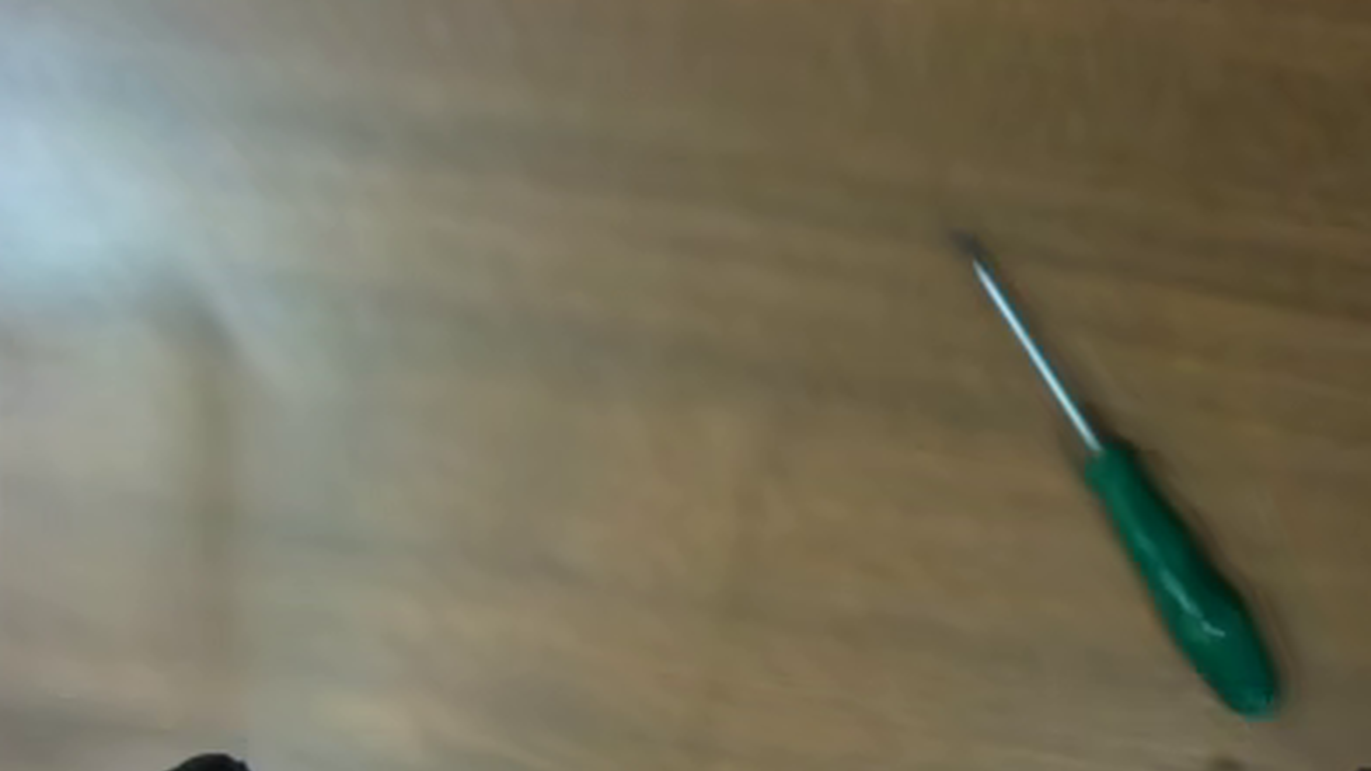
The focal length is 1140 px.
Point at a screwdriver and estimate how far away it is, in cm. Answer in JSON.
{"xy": [1198, 601], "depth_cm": 27.0}
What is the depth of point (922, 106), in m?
0.284
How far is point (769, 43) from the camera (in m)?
0.285
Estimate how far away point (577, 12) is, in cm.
28.7
